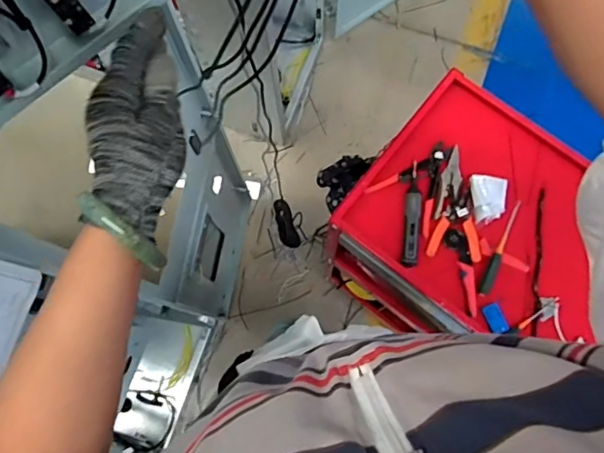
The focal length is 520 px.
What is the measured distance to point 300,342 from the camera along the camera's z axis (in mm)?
514

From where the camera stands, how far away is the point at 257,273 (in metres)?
1.889

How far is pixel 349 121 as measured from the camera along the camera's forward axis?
2.002 meters

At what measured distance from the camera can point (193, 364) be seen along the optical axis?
1.776m

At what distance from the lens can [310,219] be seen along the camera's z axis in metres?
1.948

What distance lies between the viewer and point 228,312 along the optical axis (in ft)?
5.964

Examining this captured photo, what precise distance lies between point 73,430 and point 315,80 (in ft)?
6.045

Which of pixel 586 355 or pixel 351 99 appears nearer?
pixel 586 355

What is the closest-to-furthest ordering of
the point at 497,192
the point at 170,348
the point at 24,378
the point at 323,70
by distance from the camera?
the point at 24,378 → the point at 497,192 → the point at 170,348 → the point at 323,70

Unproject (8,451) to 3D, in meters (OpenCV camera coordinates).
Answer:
(-0.169, 0.129, 0.299)

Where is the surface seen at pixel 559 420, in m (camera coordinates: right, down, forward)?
(0.117, 0.088, 0.235)

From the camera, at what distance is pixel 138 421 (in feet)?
5.711

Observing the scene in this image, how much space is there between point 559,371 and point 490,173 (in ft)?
2.807

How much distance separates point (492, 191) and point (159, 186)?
2.695ft

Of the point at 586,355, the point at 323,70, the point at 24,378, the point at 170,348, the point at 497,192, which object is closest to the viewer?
the point at 586,355

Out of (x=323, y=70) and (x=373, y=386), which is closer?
(x=373, y=386)

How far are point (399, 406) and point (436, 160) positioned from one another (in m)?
0.847

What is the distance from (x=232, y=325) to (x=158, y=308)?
0.765 m

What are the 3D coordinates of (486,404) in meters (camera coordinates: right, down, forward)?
(0.090, 0.087, 0.253)

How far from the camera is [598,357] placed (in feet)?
0.879

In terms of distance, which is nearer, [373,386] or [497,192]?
[373,386]

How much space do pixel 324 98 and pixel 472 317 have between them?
124.3 cm

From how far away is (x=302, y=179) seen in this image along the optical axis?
6.495 ft
